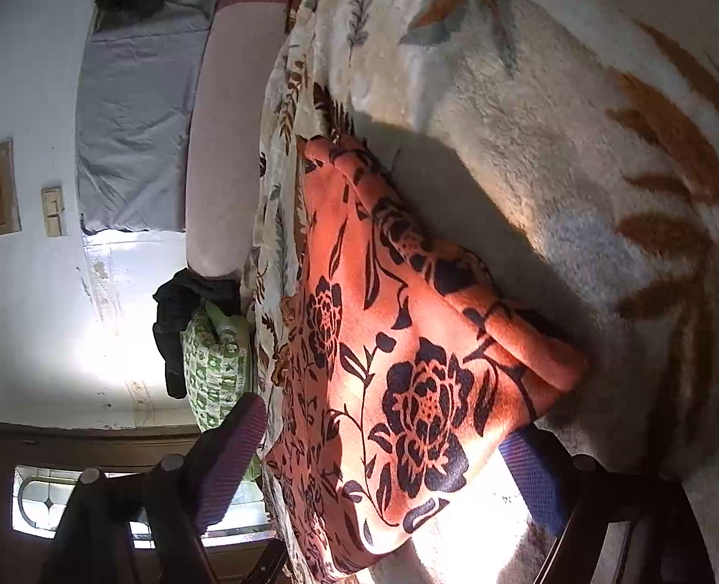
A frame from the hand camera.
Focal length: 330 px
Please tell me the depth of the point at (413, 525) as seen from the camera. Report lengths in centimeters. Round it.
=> 13
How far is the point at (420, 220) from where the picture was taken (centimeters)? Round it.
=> 16
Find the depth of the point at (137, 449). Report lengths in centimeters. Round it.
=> 108
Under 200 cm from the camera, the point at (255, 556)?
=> Yep.
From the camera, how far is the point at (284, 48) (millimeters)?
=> 439
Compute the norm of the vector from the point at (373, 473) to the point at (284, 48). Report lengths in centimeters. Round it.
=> 61
